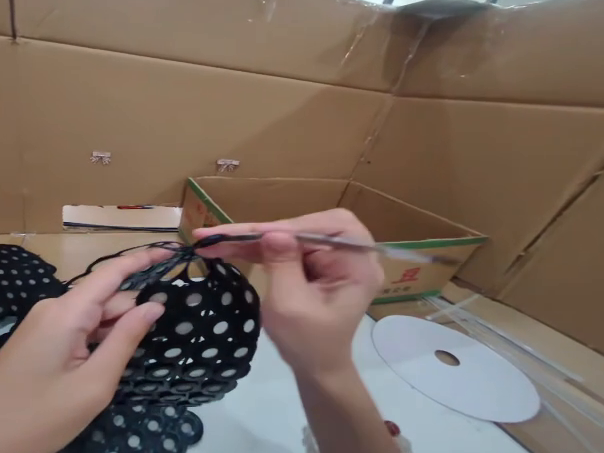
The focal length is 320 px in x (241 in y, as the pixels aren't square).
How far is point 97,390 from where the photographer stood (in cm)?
13.1

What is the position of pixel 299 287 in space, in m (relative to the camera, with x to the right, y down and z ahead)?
(-0.003, 0.039, 0.177)

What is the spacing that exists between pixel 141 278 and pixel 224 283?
56mm

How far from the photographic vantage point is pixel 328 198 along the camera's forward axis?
0.812 m

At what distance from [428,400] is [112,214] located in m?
0.636

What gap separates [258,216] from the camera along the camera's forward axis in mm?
739

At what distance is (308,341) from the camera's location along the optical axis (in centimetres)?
18.0

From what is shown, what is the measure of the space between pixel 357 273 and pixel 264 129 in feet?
1.764

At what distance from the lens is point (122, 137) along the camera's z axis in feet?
1.530

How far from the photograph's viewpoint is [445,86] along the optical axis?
647mm

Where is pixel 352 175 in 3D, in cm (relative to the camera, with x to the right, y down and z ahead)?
(11.0, -15.7, 81.1)

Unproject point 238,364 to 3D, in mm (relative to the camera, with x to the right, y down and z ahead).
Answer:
(-43, 120, 232)

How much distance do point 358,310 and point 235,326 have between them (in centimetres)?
7.9

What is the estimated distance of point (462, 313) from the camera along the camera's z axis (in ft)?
2.344

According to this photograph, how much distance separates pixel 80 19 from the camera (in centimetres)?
31.8

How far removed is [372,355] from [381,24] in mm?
696

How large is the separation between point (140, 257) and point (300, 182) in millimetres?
602

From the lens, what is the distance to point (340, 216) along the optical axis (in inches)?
6.79
